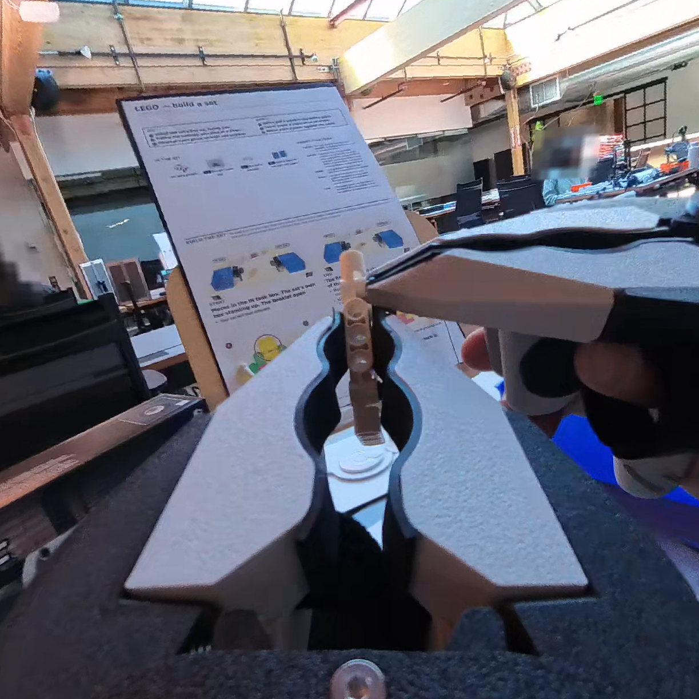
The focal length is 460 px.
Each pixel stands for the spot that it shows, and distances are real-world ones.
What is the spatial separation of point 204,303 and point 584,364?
1.402ft

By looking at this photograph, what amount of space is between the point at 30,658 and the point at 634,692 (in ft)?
0.236

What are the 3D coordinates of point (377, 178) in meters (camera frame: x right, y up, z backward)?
(0.041, 0.222, -0.615)

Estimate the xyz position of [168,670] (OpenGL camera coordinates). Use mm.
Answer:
(-20, -36, -51)

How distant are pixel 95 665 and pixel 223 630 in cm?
1.5

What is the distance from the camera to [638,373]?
12.3cm

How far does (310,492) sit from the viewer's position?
0.253ft

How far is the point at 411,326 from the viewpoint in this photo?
1.791 feet

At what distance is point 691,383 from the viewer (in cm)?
11.9

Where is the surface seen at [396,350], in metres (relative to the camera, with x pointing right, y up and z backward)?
(0.013, -0.001, -0.117)

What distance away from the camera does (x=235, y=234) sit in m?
0.533

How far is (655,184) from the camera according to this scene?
3751 millimetres

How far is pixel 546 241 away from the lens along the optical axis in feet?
0.471

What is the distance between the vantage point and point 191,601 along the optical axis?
0.062 metres

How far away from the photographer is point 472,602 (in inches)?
2.49
